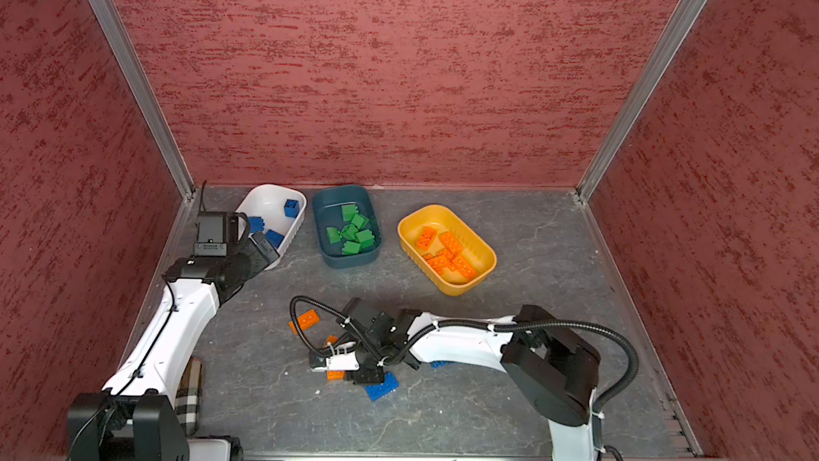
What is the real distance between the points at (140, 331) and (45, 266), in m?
0.325
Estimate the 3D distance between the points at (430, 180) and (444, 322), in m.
0.717
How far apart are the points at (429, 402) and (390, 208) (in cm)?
54.4
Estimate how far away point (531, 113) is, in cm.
106.3
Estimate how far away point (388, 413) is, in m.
0.846
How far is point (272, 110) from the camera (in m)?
1.064
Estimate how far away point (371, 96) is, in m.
1.025
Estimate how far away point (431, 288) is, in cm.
102.6
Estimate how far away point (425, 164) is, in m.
1.201
